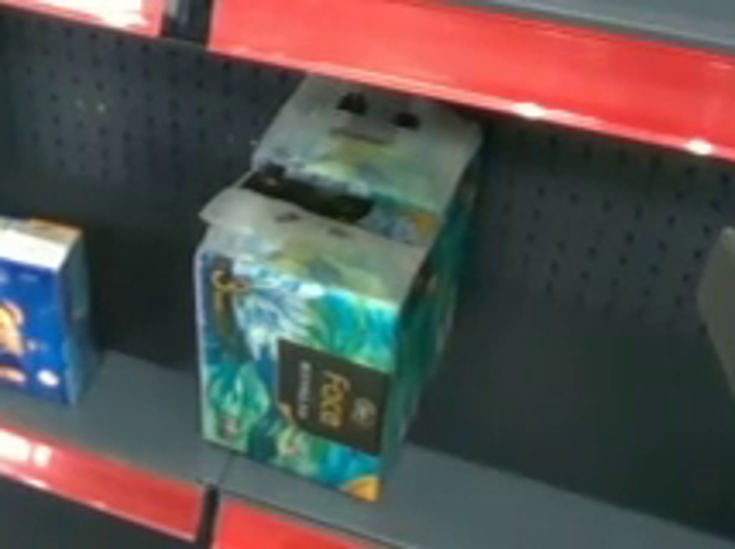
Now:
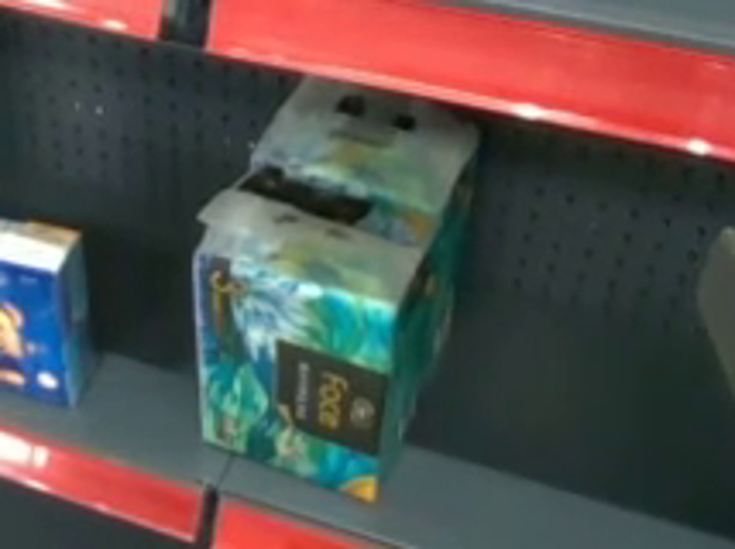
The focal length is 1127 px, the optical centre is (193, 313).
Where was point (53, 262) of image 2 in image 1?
[54, 260]
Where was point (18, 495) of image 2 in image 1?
[19, 494]
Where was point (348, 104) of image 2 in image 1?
[350, 102]
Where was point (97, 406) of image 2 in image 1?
[98, 404]
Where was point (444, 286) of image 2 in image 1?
[447, 285]
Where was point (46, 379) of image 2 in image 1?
[47, 377]
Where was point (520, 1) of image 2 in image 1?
[524, 0]
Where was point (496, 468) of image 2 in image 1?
[498, 468]
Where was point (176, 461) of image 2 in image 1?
[178, 460]
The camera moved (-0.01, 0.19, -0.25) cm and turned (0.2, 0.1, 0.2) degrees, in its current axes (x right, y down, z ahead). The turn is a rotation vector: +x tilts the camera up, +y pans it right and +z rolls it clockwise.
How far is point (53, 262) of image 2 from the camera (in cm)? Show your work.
Match in image 1: (54, 260)
Lens distortion: small
Without the rotation = (54, 260) rotated by (-0.2, -0.1, -0.2) degrees = (52, 264)
Parallax in y = 264 - 262 = 2 px, too small to triangulate
Depth: about 72.6 cm
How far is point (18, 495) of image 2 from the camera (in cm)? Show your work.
Match in image 1: (19, 494)
Lens distortion: small
Without the rotation = (19, 494) rotated by (-0.2, -0.1, -0.2) degrees = (18, 499)
Parallax in y = 499 - 495 = 4 px, too small to triangulate
Depth: about 115.7 cm
